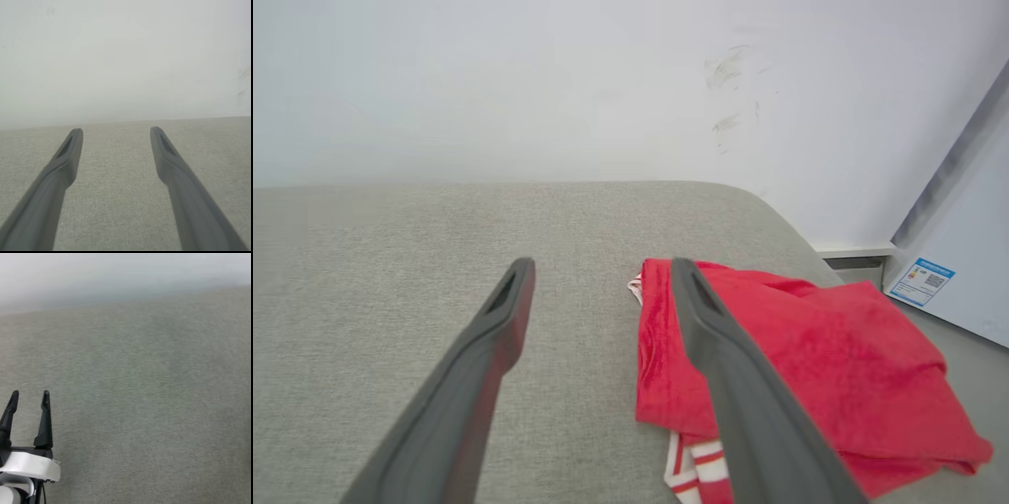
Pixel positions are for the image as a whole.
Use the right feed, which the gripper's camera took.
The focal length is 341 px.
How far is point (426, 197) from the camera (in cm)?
39.4
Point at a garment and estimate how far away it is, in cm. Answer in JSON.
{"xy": [817, 350], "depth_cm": 20.5}
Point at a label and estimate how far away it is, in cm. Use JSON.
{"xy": [922, 280], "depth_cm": 73.2}
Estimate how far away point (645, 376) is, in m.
0.191
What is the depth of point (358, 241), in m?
0.311
